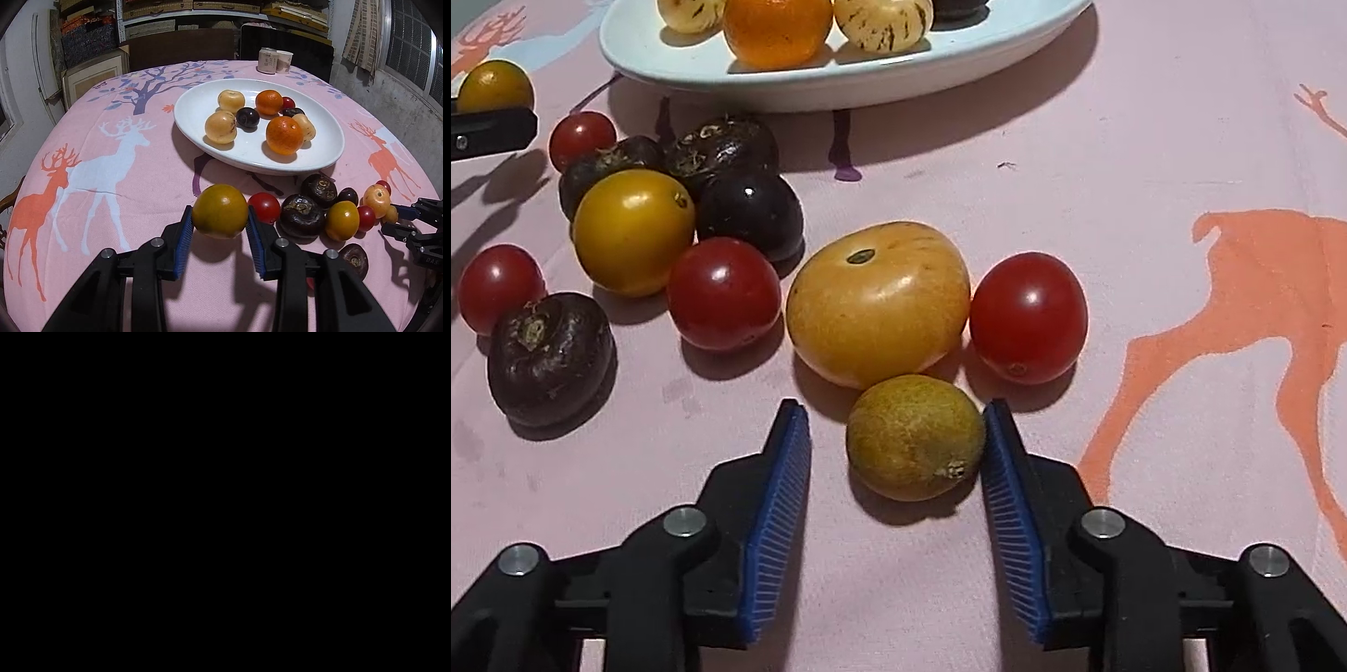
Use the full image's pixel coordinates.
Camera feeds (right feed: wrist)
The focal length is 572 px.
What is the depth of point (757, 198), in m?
0.16
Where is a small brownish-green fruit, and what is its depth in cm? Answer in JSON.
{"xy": [914, 435], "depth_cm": 10.8}
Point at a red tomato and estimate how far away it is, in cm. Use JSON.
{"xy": [1028, 319], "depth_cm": 12.2}
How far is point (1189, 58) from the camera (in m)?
0.23
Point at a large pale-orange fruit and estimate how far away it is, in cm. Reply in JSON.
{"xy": [880, 304], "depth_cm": 12.2}
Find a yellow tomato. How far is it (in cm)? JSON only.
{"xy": [635, 232], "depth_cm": 14.6}
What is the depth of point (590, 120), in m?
0.20
